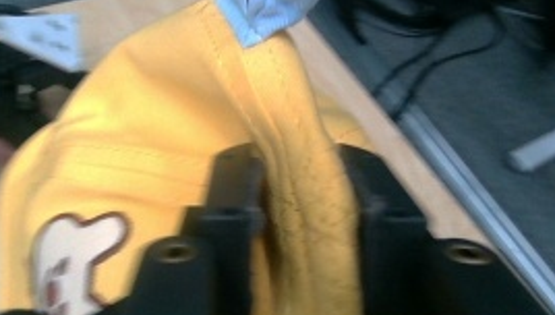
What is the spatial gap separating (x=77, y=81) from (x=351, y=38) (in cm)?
123.4

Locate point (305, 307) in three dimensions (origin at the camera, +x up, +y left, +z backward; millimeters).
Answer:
(-28, -5, -85)

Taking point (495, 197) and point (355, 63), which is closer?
point (495, 197)

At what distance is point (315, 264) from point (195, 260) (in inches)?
1.00

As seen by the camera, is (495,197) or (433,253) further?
(495,197)

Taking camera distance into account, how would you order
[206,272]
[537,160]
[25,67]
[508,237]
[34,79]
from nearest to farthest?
[206,272] < [25,67] < [34,79] < [508,237] < [537,160]

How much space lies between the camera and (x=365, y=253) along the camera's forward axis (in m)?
0.08

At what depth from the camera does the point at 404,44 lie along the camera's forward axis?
1559mm

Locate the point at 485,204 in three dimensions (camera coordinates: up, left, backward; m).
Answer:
(-0.130, -0.574, -1.278)

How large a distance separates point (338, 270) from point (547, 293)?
4.318ft

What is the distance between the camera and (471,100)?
148.9cm

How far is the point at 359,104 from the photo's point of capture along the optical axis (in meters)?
0.53

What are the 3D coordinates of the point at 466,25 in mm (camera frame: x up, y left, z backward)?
(482, -692, -1696)

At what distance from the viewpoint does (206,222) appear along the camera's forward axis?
7.5 centimetres

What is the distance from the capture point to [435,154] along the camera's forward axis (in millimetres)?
1333

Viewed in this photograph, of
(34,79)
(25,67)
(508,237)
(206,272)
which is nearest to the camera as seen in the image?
(206,272)

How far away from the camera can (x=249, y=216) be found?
0.251 feet

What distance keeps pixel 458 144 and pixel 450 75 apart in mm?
278

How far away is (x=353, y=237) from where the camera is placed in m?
0.08

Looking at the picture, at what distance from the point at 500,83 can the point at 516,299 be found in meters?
1.69

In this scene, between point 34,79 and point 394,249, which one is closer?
point 394,249

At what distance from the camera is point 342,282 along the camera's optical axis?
0.08 meters

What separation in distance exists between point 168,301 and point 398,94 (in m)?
1.44
